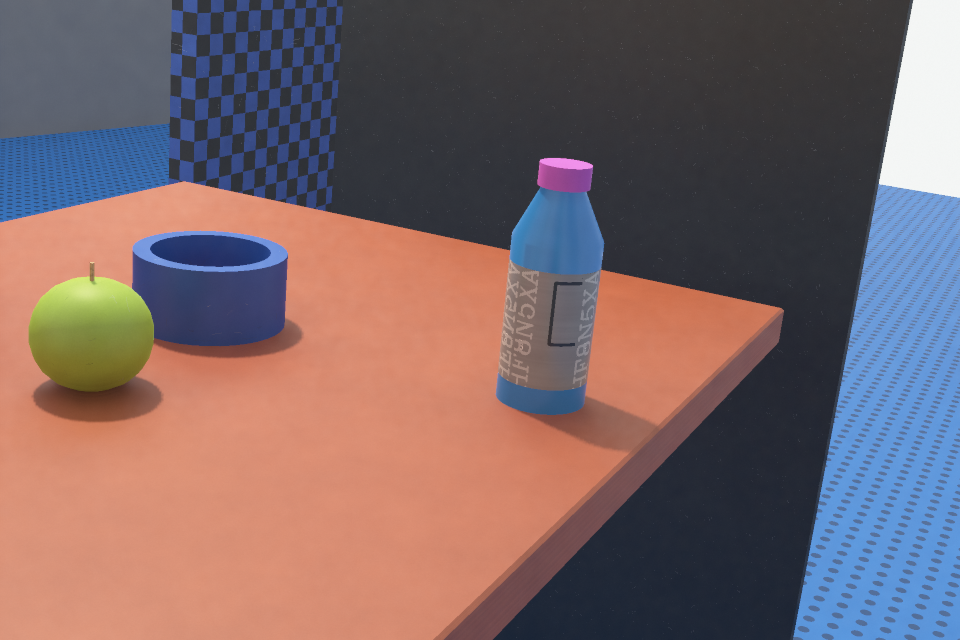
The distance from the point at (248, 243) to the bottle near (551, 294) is 0.24 m.
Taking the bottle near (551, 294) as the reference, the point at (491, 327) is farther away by 0.17 m.
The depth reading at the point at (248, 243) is 0.86 m.
